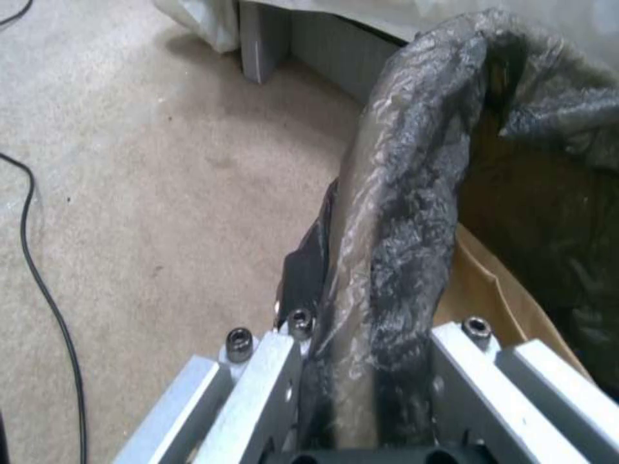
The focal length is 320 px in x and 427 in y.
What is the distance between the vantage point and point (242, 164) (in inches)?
23.52

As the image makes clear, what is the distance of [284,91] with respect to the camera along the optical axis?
71.9 centimetres

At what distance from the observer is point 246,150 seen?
2.020 feet

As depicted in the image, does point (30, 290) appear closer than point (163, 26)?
Yes

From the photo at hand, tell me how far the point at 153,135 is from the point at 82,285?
0.258 metres

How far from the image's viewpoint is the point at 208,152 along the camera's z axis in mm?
604

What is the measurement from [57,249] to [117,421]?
0.238 metres

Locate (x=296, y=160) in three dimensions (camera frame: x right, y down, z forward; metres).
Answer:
(-0.024, -0.112, 0.616)

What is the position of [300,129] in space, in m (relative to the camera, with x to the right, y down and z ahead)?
(-0.020, -0.171, 0.663)

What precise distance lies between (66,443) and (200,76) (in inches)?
22.80

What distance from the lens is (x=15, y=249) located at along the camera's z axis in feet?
1.529

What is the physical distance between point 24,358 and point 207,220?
0.890 feet

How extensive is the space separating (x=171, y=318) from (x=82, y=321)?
0.385 feet

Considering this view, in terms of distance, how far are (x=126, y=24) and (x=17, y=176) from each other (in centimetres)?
41.5

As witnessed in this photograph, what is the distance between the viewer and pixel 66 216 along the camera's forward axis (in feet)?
1.647

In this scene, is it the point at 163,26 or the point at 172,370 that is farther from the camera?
the point at 163,26

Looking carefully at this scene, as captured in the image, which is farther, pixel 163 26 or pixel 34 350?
pixel 163 26

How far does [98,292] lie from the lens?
1.474 ft

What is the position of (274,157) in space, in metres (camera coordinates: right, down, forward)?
(-0.069, -0.117, 0.616)

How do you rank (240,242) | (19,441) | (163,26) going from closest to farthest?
1. (19,441)
2. (240,242)
3. (163,26)

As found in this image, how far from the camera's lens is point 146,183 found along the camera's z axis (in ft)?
1.809

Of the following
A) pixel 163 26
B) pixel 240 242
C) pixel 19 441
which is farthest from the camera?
pixel 163 26

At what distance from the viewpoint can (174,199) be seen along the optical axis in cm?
54.3
